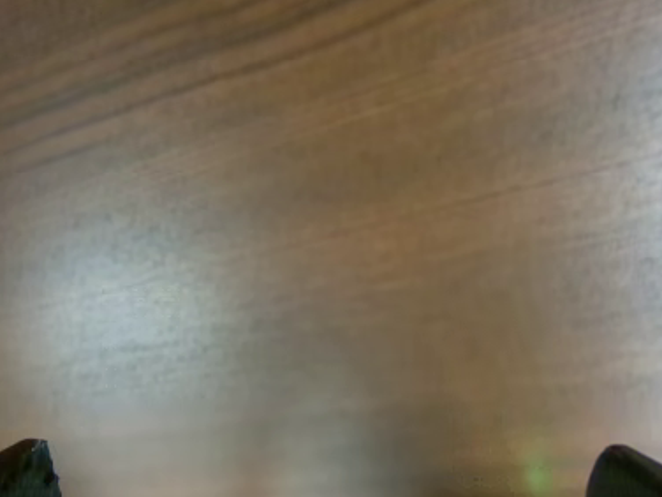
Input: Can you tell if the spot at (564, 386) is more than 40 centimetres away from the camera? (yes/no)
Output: No.
